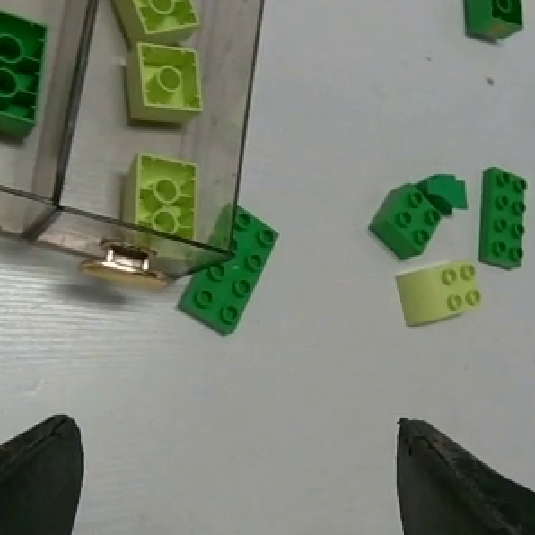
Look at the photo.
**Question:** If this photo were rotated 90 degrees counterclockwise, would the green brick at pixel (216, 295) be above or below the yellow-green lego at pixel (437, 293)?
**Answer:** below

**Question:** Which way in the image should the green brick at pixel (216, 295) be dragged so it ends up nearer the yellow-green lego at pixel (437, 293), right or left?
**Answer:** right

